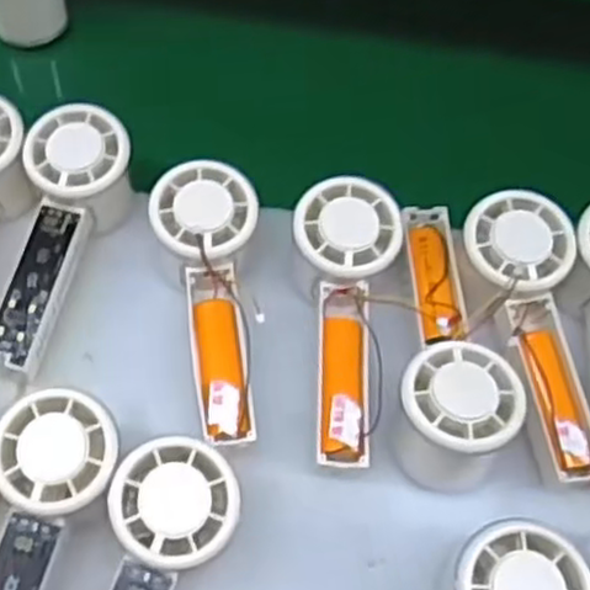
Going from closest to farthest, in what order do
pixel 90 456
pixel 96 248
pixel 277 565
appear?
pixel 90 456 < pixel 277 565 < pixel 96 248

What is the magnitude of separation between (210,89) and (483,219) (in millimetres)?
487

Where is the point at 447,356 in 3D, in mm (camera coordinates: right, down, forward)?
(74, 30, 426)

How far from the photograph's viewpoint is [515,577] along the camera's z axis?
1.233 feet

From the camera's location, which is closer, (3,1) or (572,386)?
(572,386)

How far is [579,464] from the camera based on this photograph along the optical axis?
439 millimetres

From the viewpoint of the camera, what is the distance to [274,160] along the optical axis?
0.92 meters

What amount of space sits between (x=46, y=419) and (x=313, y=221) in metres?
0.17

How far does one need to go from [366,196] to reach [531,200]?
0.09 meters

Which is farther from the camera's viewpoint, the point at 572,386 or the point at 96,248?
the point at 96,248

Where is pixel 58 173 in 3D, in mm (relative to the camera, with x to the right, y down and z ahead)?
(-129, -66, 458)

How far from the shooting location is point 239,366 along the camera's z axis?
1.465 feet

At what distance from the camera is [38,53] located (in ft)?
2.01

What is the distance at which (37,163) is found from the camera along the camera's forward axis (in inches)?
18.06

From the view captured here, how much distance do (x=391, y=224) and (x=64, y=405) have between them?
0.624 feet

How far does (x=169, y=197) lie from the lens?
0.46 m

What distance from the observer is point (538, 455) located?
45.5 centimetres

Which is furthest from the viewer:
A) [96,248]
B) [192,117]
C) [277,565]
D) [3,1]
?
[192,117]

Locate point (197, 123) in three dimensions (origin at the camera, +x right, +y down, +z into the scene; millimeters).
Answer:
(-103, -180, 893)

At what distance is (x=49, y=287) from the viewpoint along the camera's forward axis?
451mm

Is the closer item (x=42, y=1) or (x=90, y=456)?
(x=90, y=456)

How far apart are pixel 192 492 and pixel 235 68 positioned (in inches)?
22.87

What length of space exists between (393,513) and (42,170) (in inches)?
10.15
